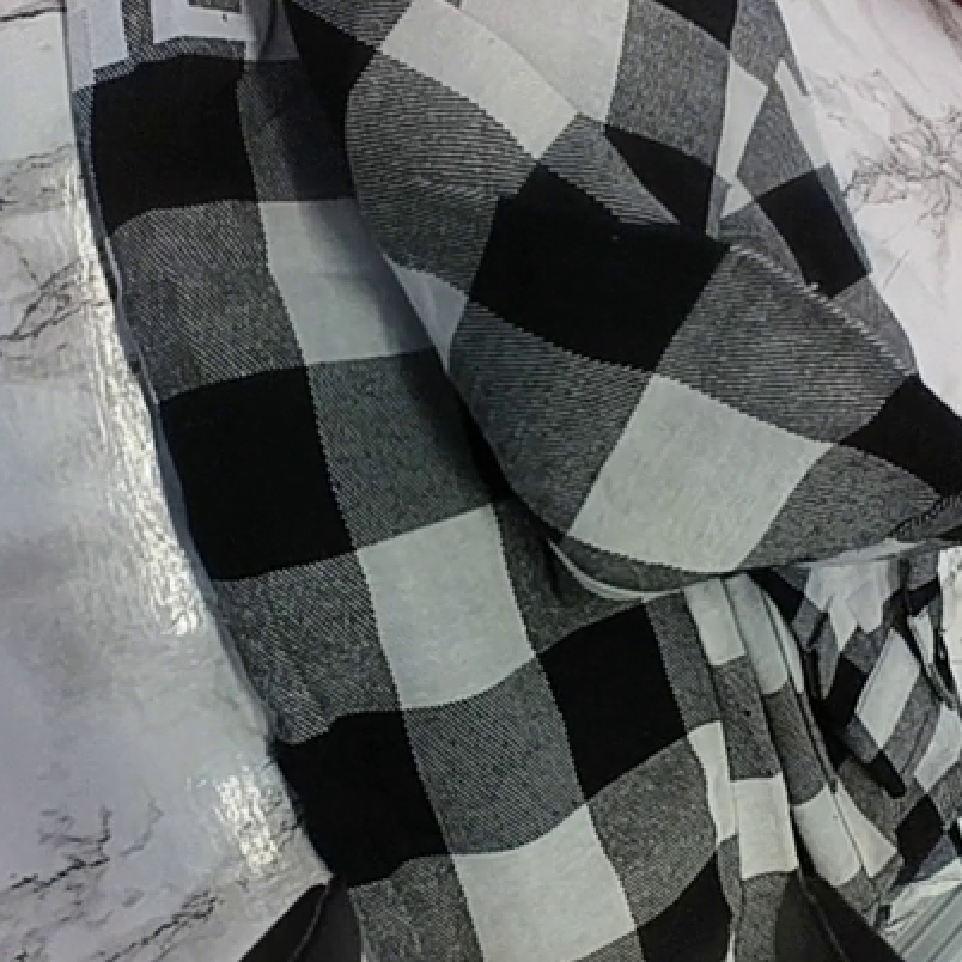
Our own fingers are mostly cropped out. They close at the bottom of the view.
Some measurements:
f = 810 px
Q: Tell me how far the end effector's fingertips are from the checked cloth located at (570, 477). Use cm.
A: 9
